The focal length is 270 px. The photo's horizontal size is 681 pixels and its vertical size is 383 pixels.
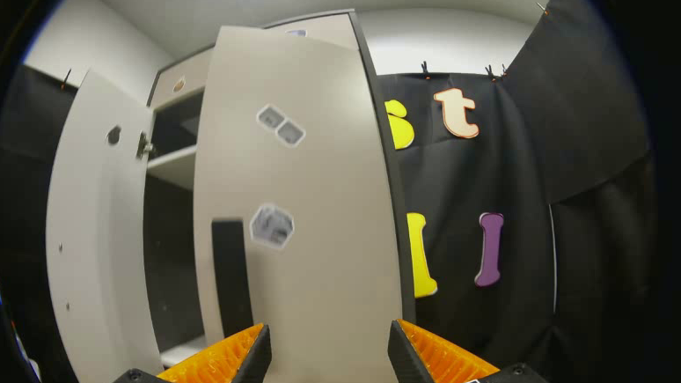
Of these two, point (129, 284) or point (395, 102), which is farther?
point (395, 102)

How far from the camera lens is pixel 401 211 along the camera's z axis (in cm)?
35.4

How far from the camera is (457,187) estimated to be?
85.8 cm

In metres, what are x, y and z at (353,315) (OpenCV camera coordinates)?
(0.018, 0.170, 0.294)

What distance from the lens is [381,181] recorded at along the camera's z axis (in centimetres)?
35.3

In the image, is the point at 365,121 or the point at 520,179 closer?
the point at 365,121

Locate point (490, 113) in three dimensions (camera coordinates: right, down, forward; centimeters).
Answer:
(62.9, -40.5, 92.7)

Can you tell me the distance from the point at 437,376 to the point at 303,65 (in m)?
0.43

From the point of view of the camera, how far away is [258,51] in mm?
345

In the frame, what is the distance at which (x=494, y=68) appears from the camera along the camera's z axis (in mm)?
1007

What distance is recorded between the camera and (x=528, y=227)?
808mm

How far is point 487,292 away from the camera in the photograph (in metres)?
0.78

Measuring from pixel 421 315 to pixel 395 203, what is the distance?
660 millimetres

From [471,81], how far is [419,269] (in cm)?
94.8

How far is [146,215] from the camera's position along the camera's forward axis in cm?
47.5

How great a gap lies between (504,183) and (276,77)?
0.88 meters

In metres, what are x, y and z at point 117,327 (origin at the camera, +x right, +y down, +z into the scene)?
(-0.422, 0.265, 0.290)

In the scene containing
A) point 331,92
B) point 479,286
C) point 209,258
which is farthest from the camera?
point 479,286

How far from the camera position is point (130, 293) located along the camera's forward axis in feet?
1.19

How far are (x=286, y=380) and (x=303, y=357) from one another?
0.154 ft

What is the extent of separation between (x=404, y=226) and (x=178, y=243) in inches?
21.83

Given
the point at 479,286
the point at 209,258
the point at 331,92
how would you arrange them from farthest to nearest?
the point at 479,286
the point at 331,92
the point at 209,258

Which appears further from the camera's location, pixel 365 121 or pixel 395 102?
pixel 395 102
